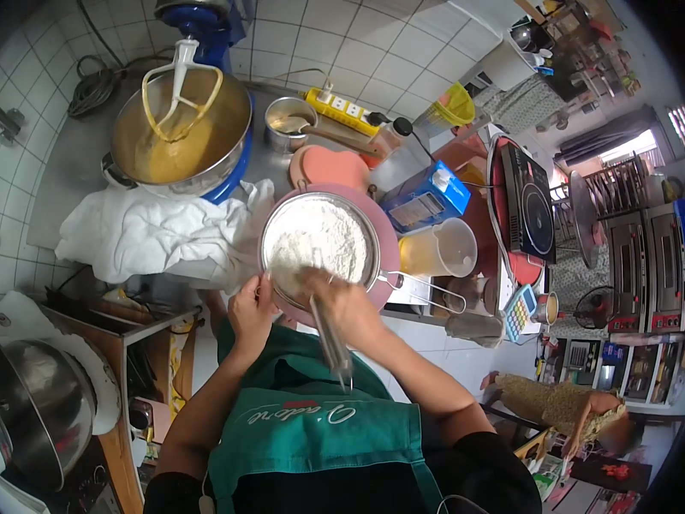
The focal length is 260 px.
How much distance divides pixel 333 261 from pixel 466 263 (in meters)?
0.267

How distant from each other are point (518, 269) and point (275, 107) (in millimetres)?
804

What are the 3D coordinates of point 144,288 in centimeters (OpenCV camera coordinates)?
(-89.7, 14.2, 94.6)

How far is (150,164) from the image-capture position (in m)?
0.358

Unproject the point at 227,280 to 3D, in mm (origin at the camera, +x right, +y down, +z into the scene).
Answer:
(-215, 44, 461)

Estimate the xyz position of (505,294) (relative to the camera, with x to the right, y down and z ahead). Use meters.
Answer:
(0.479, 0.106, 0.655)

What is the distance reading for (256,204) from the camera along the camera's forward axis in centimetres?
46.4

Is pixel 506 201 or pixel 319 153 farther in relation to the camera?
pixel 506 201

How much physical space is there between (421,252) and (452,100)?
4.618 feet

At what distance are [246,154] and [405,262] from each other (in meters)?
0.421

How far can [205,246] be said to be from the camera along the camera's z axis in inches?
16.97

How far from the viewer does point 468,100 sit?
1327 millimetres

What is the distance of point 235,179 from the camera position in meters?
0.489

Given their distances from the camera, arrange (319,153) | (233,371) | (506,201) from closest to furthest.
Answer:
(233,371) → (319,153) → (506,201)

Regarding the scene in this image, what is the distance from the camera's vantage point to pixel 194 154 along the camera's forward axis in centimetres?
39.5

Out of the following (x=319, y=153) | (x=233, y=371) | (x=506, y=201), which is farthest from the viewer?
(x=506, y=201)

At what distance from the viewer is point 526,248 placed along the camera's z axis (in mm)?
621

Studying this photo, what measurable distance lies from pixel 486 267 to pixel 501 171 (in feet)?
1.268

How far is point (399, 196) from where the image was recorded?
0.511 m

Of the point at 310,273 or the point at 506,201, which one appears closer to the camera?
the point at 310,273

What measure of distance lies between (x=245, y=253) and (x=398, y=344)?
312 mm

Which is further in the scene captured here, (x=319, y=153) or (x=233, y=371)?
(x=319, y=153)

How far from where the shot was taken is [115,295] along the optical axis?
688mm
